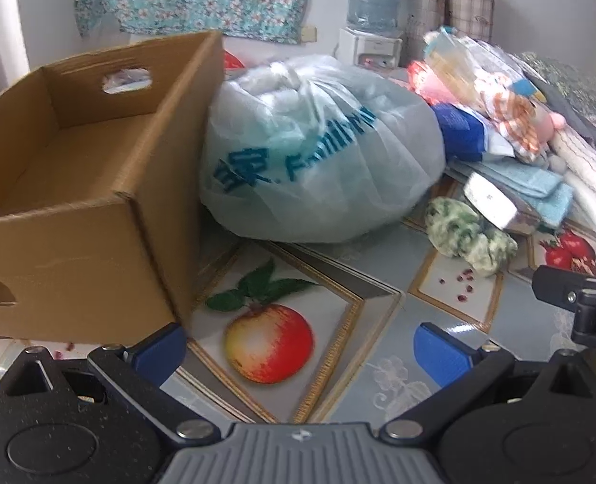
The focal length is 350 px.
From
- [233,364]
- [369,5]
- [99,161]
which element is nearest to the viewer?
[233,364]

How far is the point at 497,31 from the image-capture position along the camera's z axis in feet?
5.23

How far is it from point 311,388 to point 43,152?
0.46m

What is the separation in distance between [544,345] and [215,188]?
0.28 meters

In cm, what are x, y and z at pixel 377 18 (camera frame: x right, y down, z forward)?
(37.7, -107.4, 142.9)

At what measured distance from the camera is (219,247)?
26.9 cm

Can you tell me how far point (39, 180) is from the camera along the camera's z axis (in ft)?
1.12

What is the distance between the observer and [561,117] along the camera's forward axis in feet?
1.24

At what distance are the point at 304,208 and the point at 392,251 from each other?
3.55 inches

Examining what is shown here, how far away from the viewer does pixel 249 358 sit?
0.21 metres

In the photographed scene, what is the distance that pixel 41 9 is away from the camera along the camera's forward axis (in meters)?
1.04

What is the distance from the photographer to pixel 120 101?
1.407 ft

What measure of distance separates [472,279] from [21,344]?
35.8 centimetres

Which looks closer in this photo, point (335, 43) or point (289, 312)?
point (289, 312)

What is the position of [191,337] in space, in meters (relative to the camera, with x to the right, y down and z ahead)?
(-0.068, 0.061, 0.213)

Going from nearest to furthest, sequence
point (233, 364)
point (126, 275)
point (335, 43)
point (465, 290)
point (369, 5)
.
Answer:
point (126, 275), point (233, 364), point (465, 290), point (369, 5), point (335, 43)

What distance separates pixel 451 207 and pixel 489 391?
0.22m

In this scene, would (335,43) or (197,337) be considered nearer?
(197,337)

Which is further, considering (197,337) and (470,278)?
(470,278)

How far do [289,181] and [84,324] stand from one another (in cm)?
15.9

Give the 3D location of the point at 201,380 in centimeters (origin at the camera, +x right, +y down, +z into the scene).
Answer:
(-5.8, 8.3, 19.6)

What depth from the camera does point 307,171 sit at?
9.01 inches

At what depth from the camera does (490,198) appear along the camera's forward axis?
27.4cm
